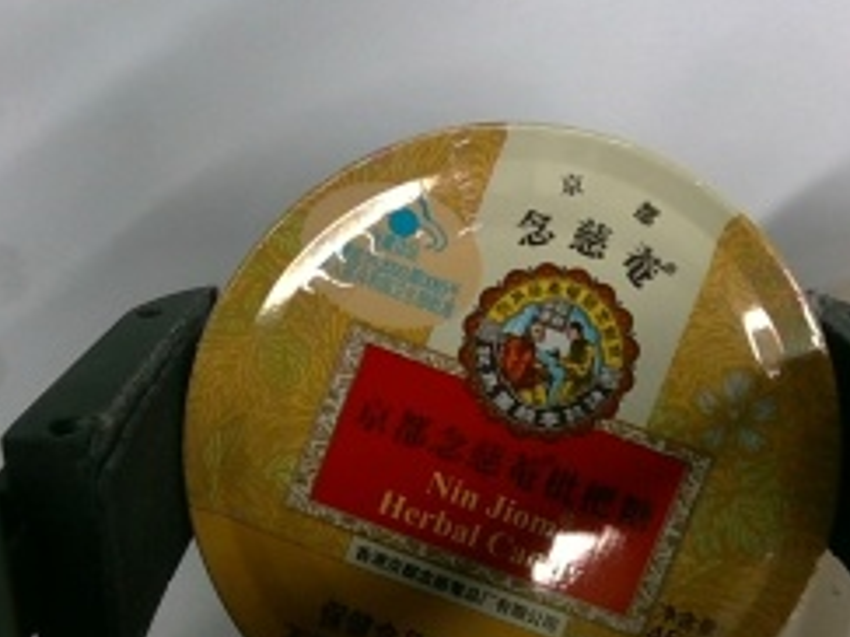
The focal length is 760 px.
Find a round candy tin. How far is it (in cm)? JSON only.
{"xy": [512, 435], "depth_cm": 6.8}
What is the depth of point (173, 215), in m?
0.132
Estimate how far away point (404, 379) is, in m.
0.068
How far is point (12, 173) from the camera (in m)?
0.130
